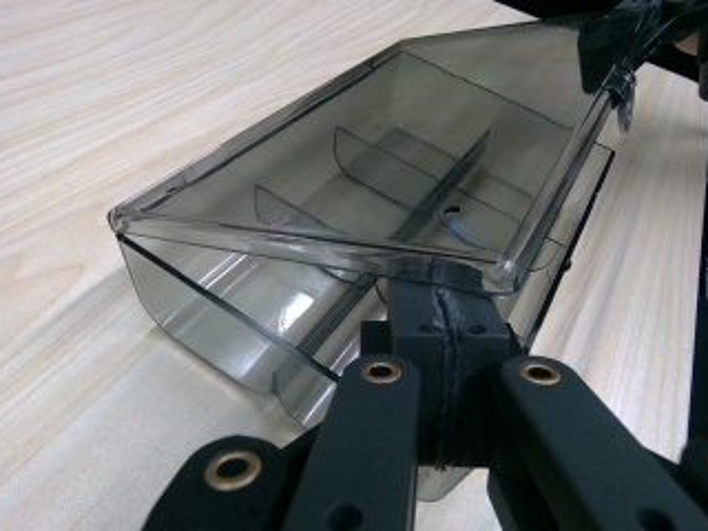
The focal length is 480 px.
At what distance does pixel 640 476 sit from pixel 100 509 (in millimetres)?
146

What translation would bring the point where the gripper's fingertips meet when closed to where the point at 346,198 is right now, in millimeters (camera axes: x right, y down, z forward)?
(-21, -39, 114)

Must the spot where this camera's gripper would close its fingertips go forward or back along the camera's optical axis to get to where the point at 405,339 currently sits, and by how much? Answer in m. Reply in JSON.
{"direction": "back", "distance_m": 0.033}

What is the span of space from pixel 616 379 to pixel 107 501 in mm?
190

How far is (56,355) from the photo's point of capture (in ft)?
0.559

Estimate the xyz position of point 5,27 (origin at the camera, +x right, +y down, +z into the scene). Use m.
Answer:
(-0.208, -0.143, 0.301)

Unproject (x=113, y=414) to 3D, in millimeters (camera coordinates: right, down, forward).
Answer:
(-77, 48, 160)

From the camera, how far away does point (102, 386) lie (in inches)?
6.52

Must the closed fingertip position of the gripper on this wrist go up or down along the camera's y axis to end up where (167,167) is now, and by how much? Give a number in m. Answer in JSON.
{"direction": "up", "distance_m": 0.056}

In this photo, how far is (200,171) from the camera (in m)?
0.189

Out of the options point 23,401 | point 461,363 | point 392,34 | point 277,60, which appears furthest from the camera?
point 392,34

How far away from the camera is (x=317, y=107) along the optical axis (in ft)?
0.763

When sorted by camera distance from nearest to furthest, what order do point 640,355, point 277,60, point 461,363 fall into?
1. point 461,363
2. point 640,355
3. point 277,60

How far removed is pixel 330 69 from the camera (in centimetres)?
32.7

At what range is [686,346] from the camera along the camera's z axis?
21.1 cm

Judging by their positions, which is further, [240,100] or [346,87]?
[240,100]

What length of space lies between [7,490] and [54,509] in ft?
0.048

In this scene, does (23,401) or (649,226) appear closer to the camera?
(23,401)

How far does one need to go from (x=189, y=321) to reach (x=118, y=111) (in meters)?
0.156

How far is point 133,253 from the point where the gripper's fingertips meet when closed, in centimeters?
10.3

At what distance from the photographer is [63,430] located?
155 mm

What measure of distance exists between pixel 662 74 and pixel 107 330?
48.0 centimetres

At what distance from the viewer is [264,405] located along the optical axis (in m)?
0.168

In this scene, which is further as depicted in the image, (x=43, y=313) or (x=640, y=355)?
(x=640, y=355)

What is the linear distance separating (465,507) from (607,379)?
8.7cm

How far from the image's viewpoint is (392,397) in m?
0.067

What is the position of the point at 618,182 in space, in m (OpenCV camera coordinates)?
(0.167, -0.053, 0.291)
